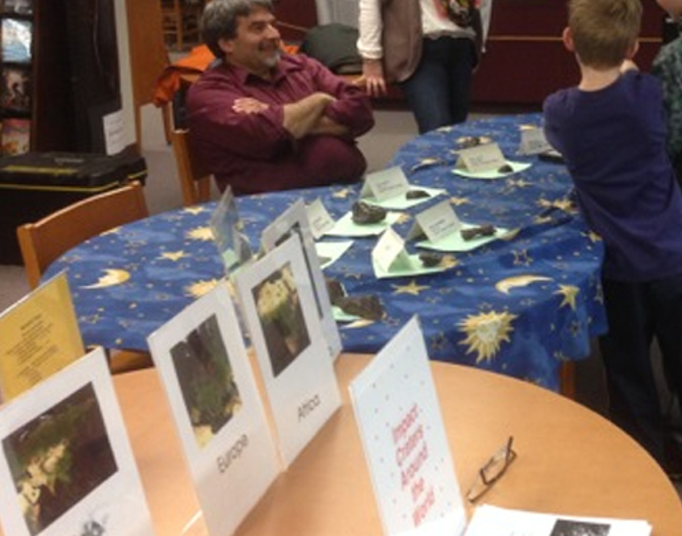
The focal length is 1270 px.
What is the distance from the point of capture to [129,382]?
2056 mm

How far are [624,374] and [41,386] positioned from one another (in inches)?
78.0

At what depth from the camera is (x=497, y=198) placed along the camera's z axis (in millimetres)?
3000

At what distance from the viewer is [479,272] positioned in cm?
245

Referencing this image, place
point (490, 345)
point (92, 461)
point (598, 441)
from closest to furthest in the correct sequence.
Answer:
point (92, 461) → point (598, 441) → point (490, 345)

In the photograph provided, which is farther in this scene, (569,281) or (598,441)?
(569,281)

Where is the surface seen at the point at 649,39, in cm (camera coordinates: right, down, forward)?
(177, -132, 733)

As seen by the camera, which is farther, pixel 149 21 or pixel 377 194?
pixel 149 21

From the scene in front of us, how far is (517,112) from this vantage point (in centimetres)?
792

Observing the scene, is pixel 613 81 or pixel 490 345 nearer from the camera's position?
pixel 490 345

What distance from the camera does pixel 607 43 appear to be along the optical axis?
104 inches

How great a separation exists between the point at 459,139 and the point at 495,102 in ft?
14.4

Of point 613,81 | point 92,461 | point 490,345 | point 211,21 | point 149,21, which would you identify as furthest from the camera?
point 149,21

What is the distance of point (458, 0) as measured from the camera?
4.37m

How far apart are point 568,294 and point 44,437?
132 cm

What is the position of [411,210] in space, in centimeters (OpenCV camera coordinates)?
(16, -13, 295)

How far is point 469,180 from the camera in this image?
10.6 ft

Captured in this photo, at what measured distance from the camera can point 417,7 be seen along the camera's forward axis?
14.2 ft

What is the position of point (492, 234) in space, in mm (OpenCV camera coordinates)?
(317, -70, 2660)

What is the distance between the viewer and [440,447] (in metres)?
1.45

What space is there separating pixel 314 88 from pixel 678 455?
1.53 metres

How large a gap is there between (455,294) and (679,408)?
104 centimetres

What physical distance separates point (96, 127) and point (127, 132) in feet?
1.44
